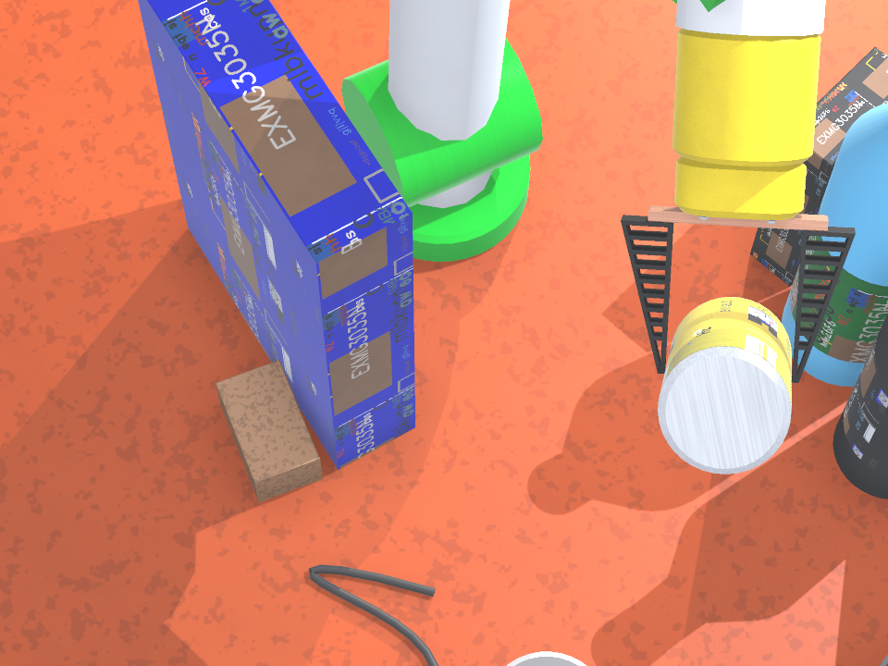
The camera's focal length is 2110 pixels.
I want to know how far the can at x=727, y=387 is from the camera.
Answer: 104 cm
What's the z-distance of pixel x=13, y=28 from the camera?
Answer: 157 cm
Estimate depth: the box at x=269, y=431.
Answer: 139 cm
How far into the scene is pixel x=564, y=76, counting from the camera?
Answer: 156 cm
what is distance of pixel x=340, y=28 to the camera
Answer: 157 cm
Between pixel x=534, y=130 and pixel x=327, y=92, which is further from where the shot was taken?
Answer: pixel x=534, y=130
What is the Euclidean distance between the box at x=269, y=431 and pixel x=205, y=240?
Answer: 15 cm
Estimate the camera's range to pixel x=513, y=500.
Answer: 142 cm
